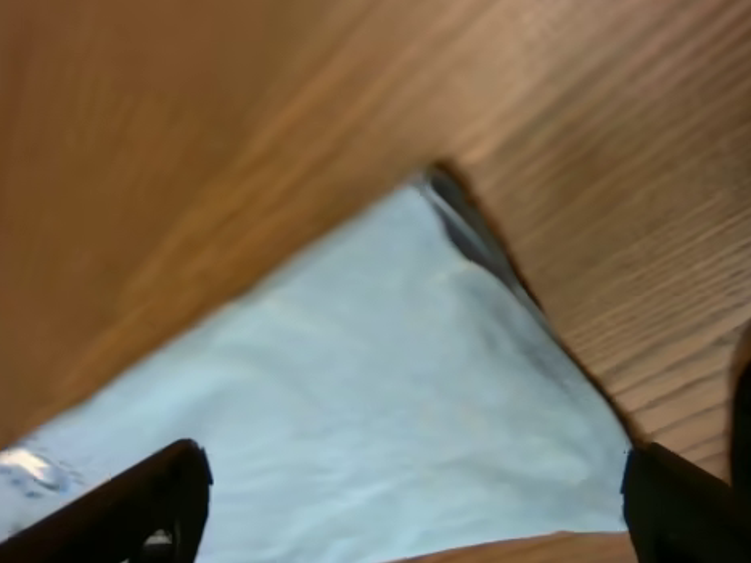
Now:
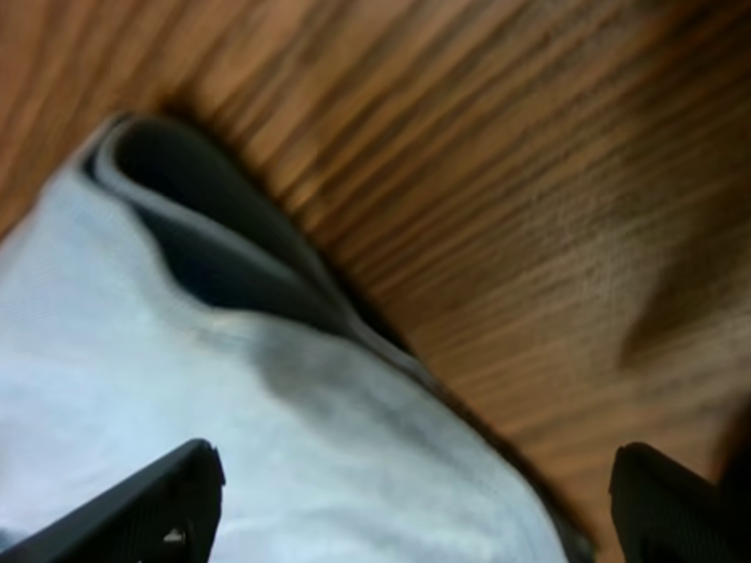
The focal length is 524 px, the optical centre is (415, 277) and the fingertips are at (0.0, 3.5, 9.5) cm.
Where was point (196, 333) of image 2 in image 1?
[443, 278]
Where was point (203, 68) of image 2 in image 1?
[463, 149]
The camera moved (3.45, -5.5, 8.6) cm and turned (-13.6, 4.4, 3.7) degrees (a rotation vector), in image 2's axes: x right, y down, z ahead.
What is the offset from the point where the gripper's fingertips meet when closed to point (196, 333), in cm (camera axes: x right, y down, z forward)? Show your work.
In image 1: (443, 278)
Lens distortion: small
Without the rotation = (443, 278) rotated by (13.6, -4.4, -3.7) degrees = (399, 151)
Parallax in x = 399 − 196 = 203 px
Pixels from centre = 399 − 415 = -16 px
Depth = (focal length × move right − pixels from centre × move ahead) ÷ parallax = (524 × 3.45 − (-16) × 8.6) ÷ 203 = (1807.8 − (-137.6)) ÷ 203 = 1945.4 ÷ 203 = 9.6 cm
Right of the camera = (x − centre x) × depth ÷ focal length = (196 − 415) × 9.6 ÷ 524 = -4.0 cm
Down from the camera = (y − centre y) × depth ÷ focal length = (333 − 277) × 9.6 ÷ 524 = 1.0 cm
From the fingertips = (right, down, depth) − fingertips = (-4.0, 1.0, 9.6) − (0.0, 3.5, 9.5) = (-4.0, -2.5, 0.1) cm
Between the fingers? no
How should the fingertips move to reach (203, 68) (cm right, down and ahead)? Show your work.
In image 1: (463, 149)
Lens distortion: small
Without the rotation = (463, 149) rotated by (13.6, -4.4, -3.7) degrees = (412, 5)
Parallax in x = 412 − 203 = 209 px
Pixels from centre = 412 − 415 = -3 px
Depth = (focal length × move right − pixels from centre × move ahead) ÷ parallax = (524 × 3.45 − (-3) × 8.6) ÷ 209 = (1807.8 − (-25.8)) ÷ 209 = 1833.6 ÷ 209 = 8.8 cm
Right of the camera = (x − centre x) × depth ÷ focal length = (203 − 415) × 8.8 ÷ 524 = -3.6 cm
Down from the camera = (y − centre y) × depth ÷ focal length = (68 − 277) × 8.8 ÷ 524 = -3.5 cm
From the fingertips = (right, down, depth) − fingertips = (-3.6, -3.5, 8.8) − (0.0, 3.5, 9.5) = (-3.6, -7.0, -0.7) cm
Between the fingers? no
